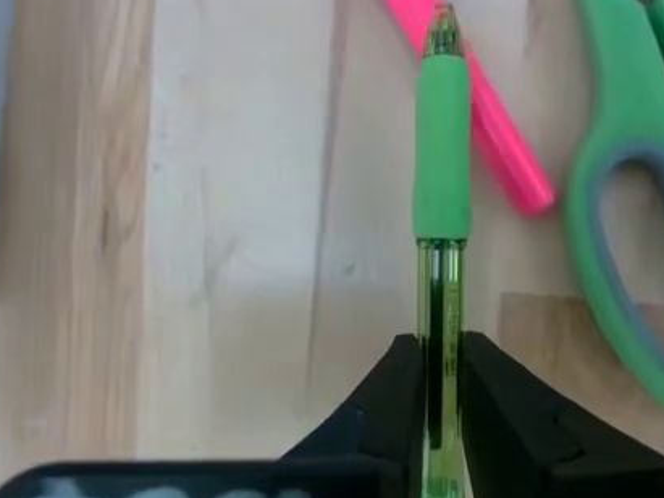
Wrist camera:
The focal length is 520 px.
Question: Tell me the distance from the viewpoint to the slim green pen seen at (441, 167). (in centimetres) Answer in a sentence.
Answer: The slim green pen seen at (441, 167) sits 10 centimetres from the camera.

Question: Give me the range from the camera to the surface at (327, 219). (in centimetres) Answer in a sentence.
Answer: The camera is separated from the surface at (327, 219) by 12 centimetres.

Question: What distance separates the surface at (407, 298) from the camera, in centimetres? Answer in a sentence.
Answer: The camera is separated from the surface at (407, 298) by 12 centimetres.

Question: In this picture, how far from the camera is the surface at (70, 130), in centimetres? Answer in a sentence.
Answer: The camera is separated from the surface at (70, 130) by 14 centimetres.

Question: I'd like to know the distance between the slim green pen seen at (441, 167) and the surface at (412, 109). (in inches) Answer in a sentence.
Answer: As the crow flies, the slim green pen seen at (441, 167) to the surface at (412, 109) is 1 inch.

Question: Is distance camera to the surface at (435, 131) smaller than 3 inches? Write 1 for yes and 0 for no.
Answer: 0

